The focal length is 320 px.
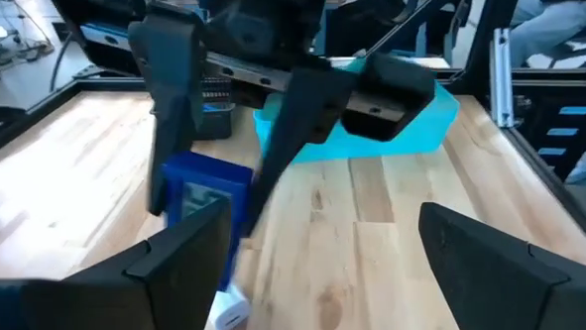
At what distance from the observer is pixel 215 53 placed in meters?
0.17

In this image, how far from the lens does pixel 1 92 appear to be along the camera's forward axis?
250.2 centimetres

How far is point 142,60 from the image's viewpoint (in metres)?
0.15

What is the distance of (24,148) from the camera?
1.514ft

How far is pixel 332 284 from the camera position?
0.28m

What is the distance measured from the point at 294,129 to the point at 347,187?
0.805ft

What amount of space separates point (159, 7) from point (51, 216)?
1.052ft

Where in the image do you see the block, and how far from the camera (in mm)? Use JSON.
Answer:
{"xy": [207, 191], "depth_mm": 131}

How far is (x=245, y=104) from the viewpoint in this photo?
0.652ft

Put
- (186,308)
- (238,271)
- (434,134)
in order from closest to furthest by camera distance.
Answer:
(186,308) < (238,271) < (434,134)

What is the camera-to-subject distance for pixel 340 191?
37.4 centimetres

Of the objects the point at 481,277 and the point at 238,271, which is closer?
the point at 481,277

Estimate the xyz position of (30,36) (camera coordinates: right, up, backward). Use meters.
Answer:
(-2.535, 1.243, -3.087)

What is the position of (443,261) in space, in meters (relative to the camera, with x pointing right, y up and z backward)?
(0.044, -0.028, -0.092)

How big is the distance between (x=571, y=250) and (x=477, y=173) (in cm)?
12.4

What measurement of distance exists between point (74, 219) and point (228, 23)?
31.5cm

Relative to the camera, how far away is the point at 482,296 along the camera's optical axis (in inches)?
2.98

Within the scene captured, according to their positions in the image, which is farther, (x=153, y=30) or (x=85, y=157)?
(x=85, y=157)
